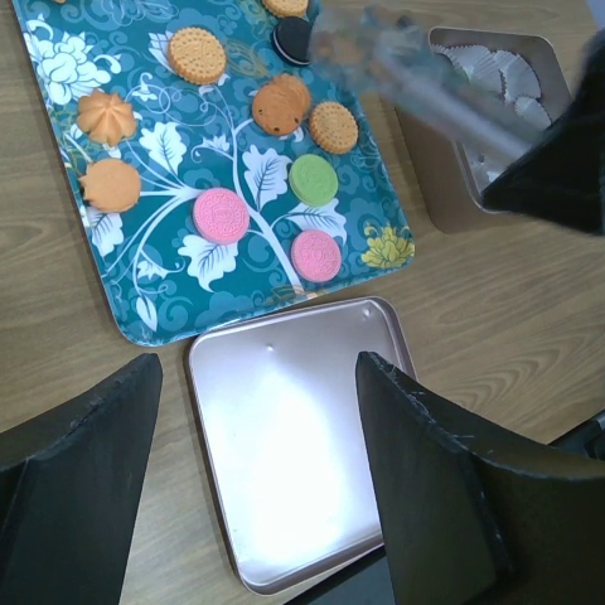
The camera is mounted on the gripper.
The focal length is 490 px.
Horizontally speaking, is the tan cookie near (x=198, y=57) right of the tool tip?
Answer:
no
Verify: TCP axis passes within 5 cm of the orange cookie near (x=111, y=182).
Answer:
no
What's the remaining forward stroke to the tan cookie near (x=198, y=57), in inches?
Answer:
12.7 in
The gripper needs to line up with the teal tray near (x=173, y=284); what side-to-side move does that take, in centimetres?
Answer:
left 6.2 cm
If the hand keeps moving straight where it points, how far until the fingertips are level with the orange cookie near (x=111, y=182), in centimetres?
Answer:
20.1 cm
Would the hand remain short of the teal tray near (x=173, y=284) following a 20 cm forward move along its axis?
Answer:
no
